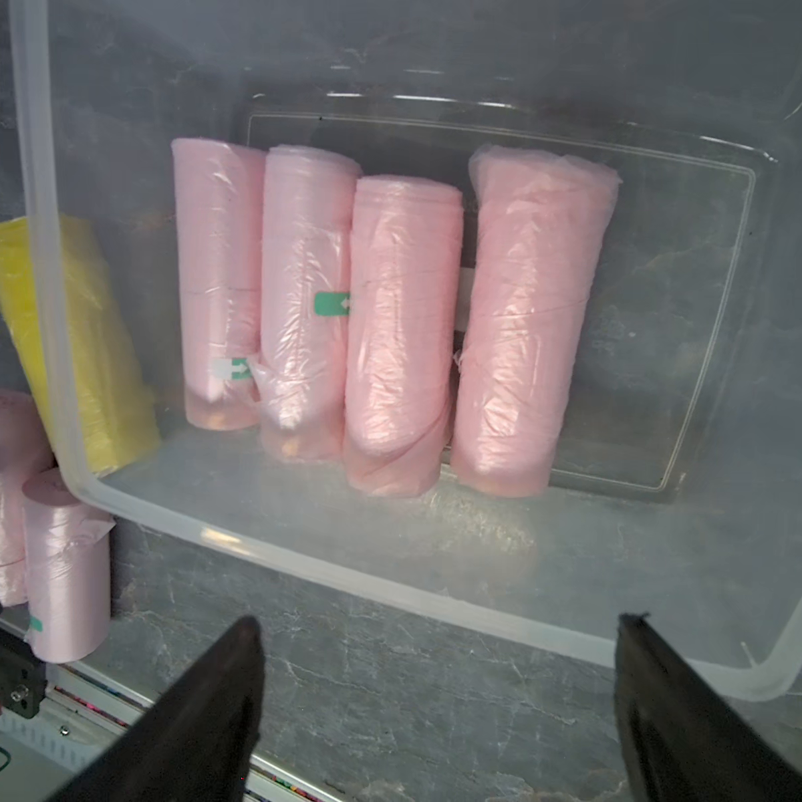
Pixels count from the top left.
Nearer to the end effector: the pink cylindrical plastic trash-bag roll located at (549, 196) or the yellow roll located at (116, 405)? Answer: pink cylindrical plastic trash-bag roll
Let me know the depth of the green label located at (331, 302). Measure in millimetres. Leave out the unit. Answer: 200
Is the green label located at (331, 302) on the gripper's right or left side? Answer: left
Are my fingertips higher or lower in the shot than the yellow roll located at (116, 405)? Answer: lower
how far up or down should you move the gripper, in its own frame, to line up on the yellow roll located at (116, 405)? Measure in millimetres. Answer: 33 down
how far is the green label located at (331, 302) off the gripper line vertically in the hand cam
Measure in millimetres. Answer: 31 up
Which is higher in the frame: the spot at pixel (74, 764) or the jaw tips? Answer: the jaw tips
